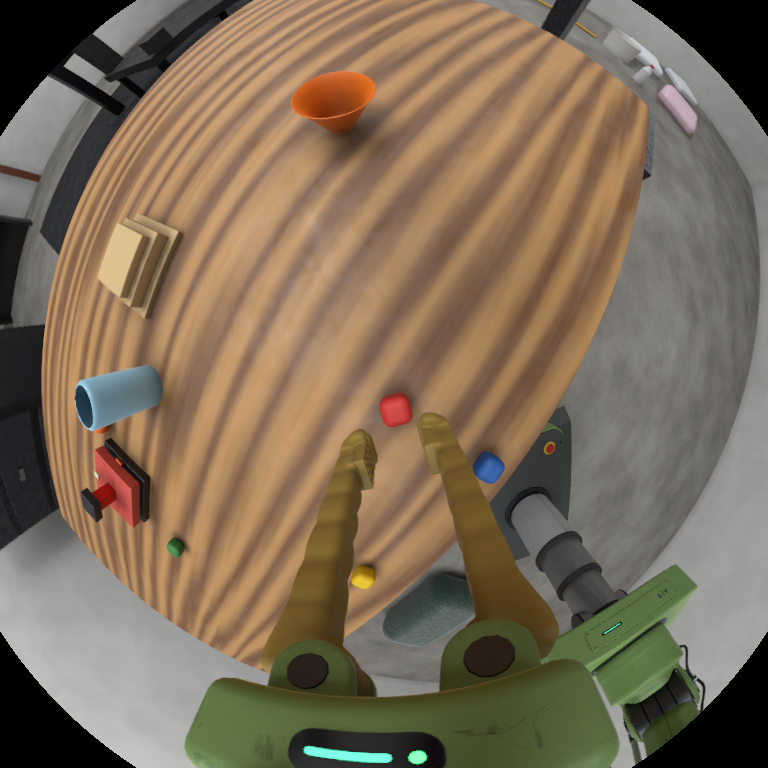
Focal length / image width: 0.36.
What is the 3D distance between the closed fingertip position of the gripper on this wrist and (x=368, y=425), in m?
0.086

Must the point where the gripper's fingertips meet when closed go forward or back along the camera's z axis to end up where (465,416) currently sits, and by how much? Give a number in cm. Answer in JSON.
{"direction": "forward", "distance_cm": 7.9}

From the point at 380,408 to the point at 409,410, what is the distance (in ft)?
0.079

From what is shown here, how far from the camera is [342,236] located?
0.220 m

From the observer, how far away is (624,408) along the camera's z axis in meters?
1.018

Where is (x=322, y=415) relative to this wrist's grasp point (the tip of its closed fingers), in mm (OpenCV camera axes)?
(-66, -6, 83)

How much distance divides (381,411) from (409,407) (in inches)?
0.92

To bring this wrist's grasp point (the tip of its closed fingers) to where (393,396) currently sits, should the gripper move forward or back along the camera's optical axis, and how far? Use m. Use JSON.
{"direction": "forward", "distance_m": 0.059}

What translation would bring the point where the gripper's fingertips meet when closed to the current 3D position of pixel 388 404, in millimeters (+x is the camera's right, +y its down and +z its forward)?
(-5, -19, 53)

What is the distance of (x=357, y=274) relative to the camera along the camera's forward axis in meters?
0.227

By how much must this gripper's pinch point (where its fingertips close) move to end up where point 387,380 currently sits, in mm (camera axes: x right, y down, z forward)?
(-5, -39, 75)

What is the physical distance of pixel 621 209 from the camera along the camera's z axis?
0.196m

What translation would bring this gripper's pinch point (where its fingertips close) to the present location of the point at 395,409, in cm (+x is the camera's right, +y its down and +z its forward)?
(0.1, -1.5, 5.3)

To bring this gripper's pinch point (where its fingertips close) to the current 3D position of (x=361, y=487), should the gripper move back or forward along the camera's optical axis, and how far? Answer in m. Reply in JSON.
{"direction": "back", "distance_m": 0.035}

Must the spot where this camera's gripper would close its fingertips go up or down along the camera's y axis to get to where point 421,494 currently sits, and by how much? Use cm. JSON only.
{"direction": "down", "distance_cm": 7.8}

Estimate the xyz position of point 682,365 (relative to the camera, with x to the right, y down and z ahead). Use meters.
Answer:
(1.814, -0.112, 0.957)

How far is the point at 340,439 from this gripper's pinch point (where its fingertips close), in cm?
10.1

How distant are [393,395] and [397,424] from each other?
25 mm

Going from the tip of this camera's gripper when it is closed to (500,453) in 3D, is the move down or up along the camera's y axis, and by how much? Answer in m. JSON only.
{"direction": "down", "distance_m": 0.034}

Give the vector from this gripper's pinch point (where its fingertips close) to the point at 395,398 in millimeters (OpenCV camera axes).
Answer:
(1, -24, 55)
